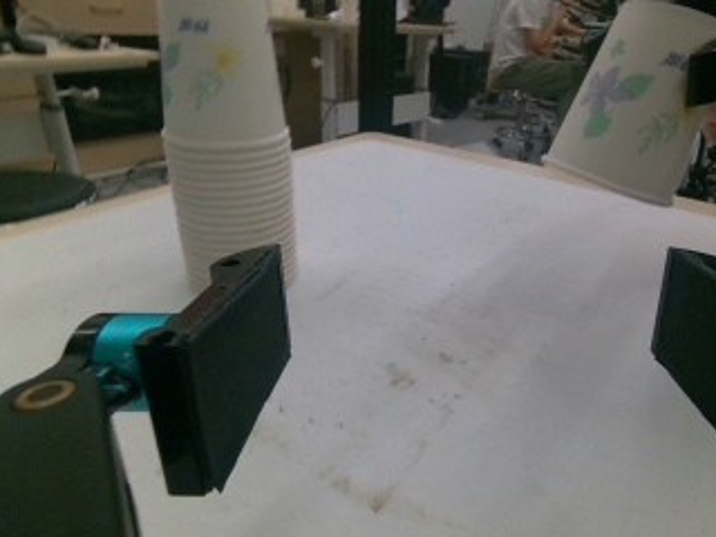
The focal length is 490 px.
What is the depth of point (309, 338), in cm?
27.9
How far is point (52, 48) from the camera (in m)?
1.319
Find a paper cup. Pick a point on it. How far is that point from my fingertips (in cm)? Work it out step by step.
Where the fingertips would meet: pixel (469, 300), depth ≈ 11.4 cm
Paper cup: pixel (629, 128), depth ≈ 22.8 cm
Ahead = object depth − fingertip depth = 22.8 − 11.4 = 11.4 cm
Right of the fingertips ≈ 8.5 cm
Down from the fingertips ≈ -7.3 cm
Total distance = √(ahead² + right² + down²) = √(11.4² + 8.5² + (-7.3)²) = 16.0 cm
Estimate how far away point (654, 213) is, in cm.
52.2
